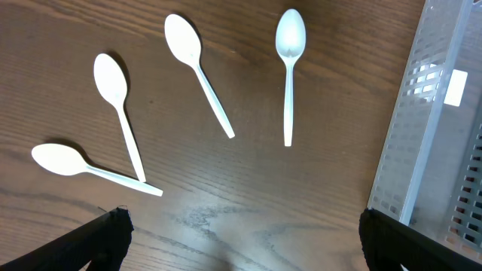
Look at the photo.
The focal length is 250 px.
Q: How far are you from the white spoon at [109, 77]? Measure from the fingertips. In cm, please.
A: about 29 cm
